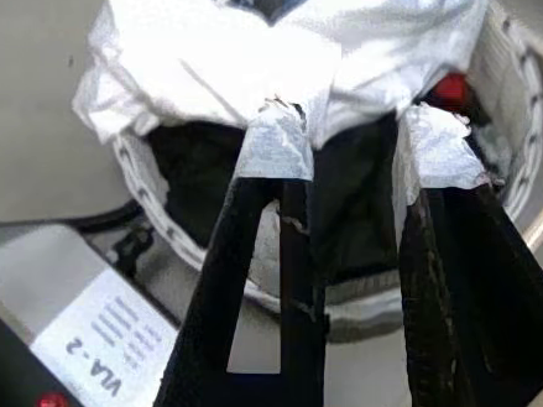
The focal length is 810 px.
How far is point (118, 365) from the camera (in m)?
0.688
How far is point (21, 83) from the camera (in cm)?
107.3
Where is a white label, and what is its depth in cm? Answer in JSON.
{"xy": [103, 344], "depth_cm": 69.4}
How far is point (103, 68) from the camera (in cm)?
67.9
